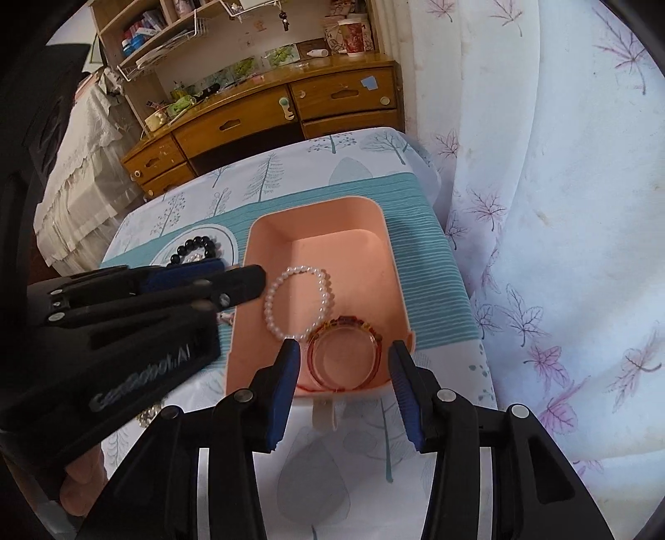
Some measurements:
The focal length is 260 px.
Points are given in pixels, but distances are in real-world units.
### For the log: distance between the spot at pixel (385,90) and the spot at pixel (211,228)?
71.3 cm

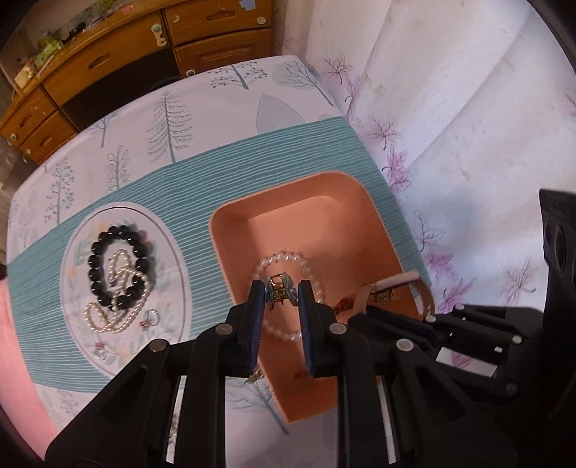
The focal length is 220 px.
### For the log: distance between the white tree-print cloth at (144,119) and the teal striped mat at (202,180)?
15.1 cm

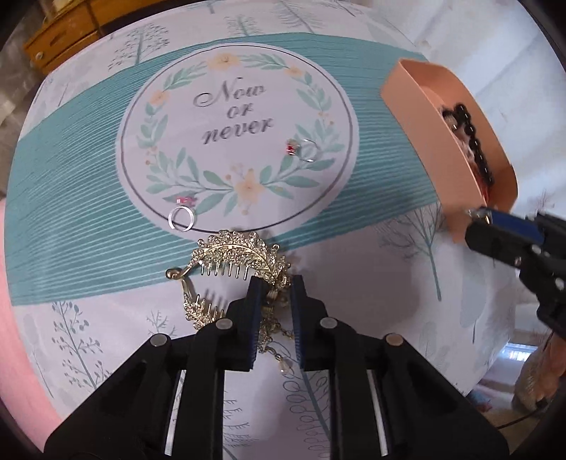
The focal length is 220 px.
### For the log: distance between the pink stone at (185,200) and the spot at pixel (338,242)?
10.5 cm

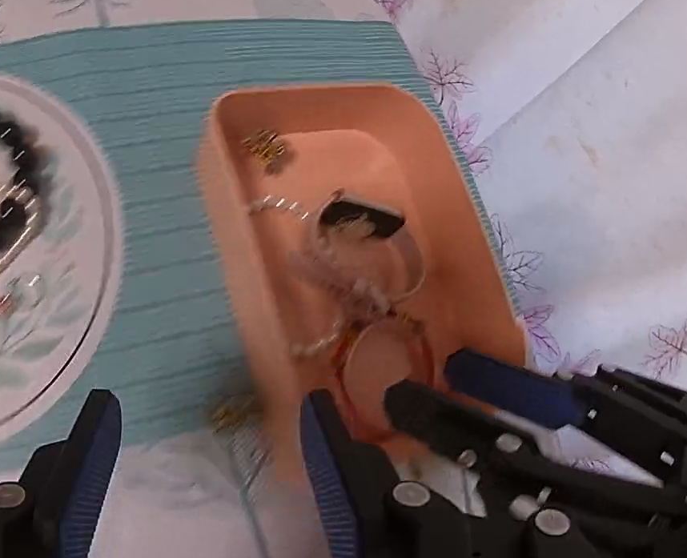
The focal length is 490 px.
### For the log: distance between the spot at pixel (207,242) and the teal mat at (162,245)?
2.3 cm

